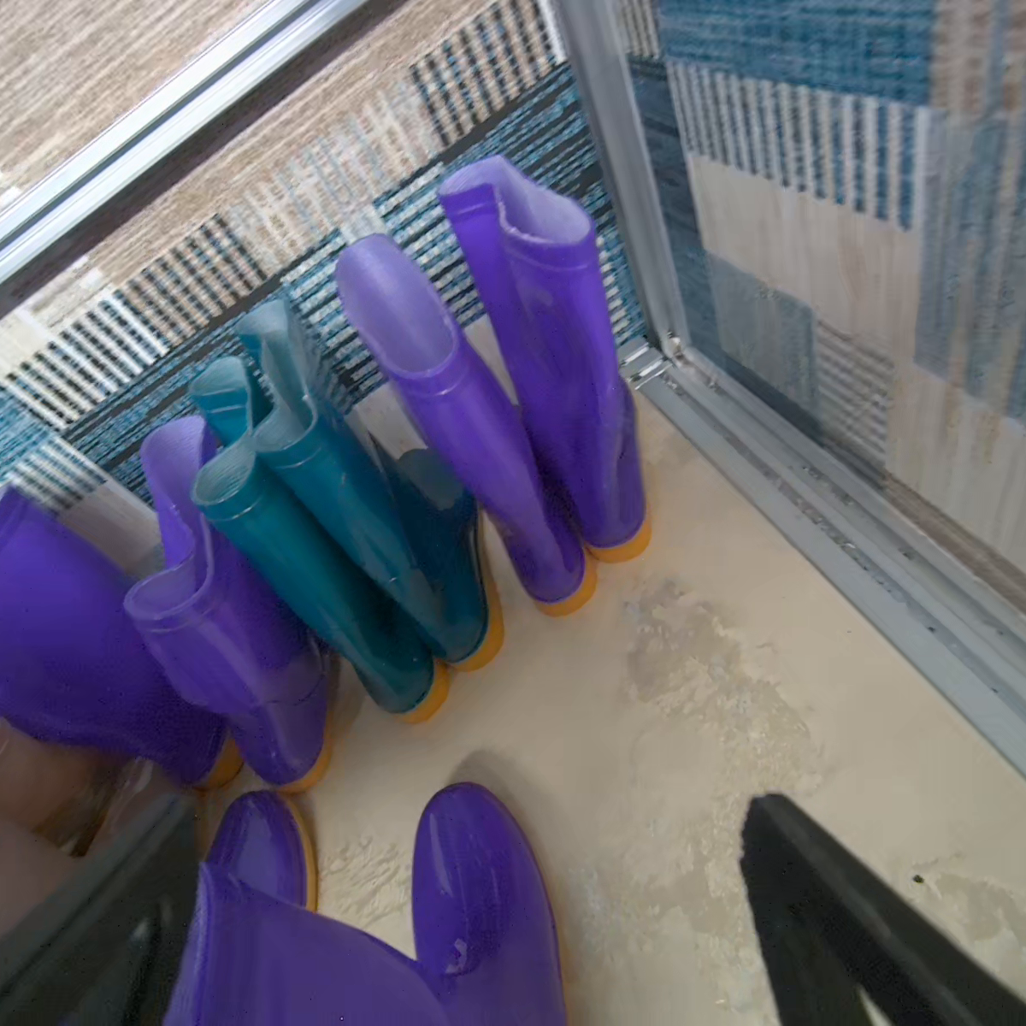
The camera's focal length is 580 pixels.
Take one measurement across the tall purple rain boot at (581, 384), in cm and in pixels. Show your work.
Real size ≈ 28.7 cm
Edge pixels: (496, 157), (643, 549)
Size in pixels = sqrt((643 - 496)^2 + (549 - 157)^2) = 419 px
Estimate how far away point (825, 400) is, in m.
0.460
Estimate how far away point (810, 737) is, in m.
0.358
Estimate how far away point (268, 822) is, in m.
0.442
